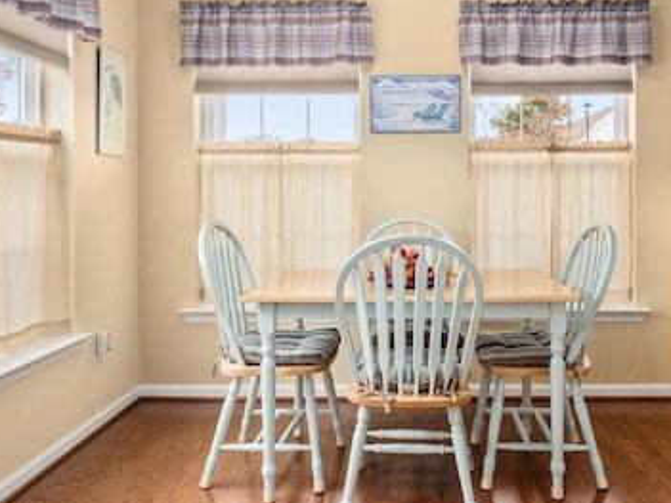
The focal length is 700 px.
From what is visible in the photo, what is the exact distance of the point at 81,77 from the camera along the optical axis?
3202 mm

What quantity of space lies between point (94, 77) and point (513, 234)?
88.0 inches

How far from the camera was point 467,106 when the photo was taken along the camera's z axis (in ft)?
12.0

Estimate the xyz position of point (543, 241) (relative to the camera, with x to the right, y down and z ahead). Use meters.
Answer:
(1.13, -0.05, 3.71)

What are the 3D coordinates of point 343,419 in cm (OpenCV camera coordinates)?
(5, 82, 356)

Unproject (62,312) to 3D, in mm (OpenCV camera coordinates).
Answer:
(-1142, 248, 3142)

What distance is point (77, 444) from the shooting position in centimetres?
329

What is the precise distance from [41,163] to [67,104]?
12.7 inches

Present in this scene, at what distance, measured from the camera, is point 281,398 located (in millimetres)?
3933

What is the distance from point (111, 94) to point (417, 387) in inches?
84.1

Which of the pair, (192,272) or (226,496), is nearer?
(226,496)

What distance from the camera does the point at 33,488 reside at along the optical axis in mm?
2879

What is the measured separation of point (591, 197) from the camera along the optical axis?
145 inches

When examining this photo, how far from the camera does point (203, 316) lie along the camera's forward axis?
3.93 meters

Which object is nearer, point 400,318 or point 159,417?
point 400,318

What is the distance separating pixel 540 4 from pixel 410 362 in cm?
218

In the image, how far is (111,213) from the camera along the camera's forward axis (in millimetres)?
3580

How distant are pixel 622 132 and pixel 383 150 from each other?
1327 mm

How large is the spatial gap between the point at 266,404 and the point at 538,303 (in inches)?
40.9

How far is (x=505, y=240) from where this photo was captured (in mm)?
3737

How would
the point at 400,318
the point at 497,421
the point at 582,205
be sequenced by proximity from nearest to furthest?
the point at 400,318, the point at 497,421, the point at 582,205

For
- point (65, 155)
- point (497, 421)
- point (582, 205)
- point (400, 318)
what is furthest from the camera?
point (582, 205)

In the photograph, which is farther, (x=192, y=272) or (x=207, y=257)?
(x=192, y=272)
